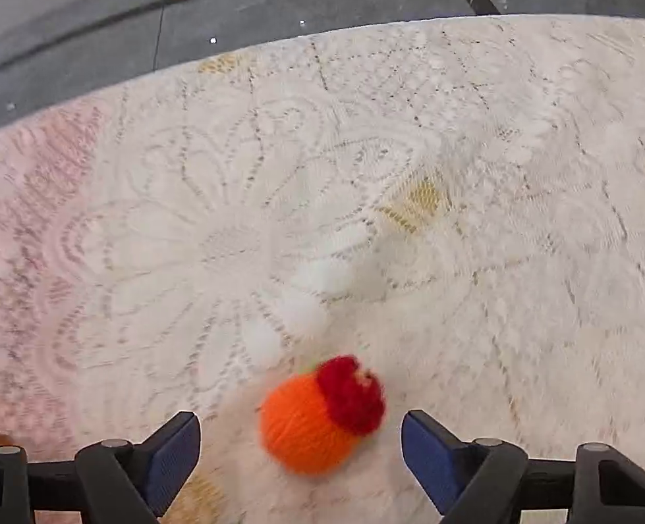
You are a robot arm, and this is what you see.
Query: In three-dimensional space, how far apart are the spot at column 76, row 26 and the spot at column 18, row 370?
Result: Between the spot at column 76, row 26 and the spot at column 18, row 370, the distance is 131.4 cm.
Query: What's the depth of the spot at column 18, row 370 in this frame?
Result: The camera is separated from the spot at column 18, row 370 by 23.7 cm.
Query: Not the pixel distance, the real one: how far is the spot at column 566, row 117 from the spot at column 145, row 155?
Result: A string stretched from the spot at column 566, row 117 to the spot at column 145, row 155 would measure 27.1 cm.
Query: nearer the camera? the spot at column 419, row 456 or the spot at column 101, row 377
Result: Of the spot at column 419, row 456 and the spot at column 101, row 377, the shallower in depth is the spot at column 419, row 456.
Query: Which one is less deep in the scene, the spot at column 76, row 26 or the spot at column 145, row 155?
Result: Comparing how far the spot at column 76, row 26 and the spot at column 145, row 155 are from the camera, the nearer is the spot at column 145, row 155.
Query: What's the range from the camera to the spot at column 566, row 117?
Result: The image puts the spot at column 566, row 117 at a depth of 28.0 cm.
Query: So how far away from us is the spot at column 551, row 325 in this picture?
Result: The spot at column 551, row 325 lies at roughly 21.8 cm from the camera.
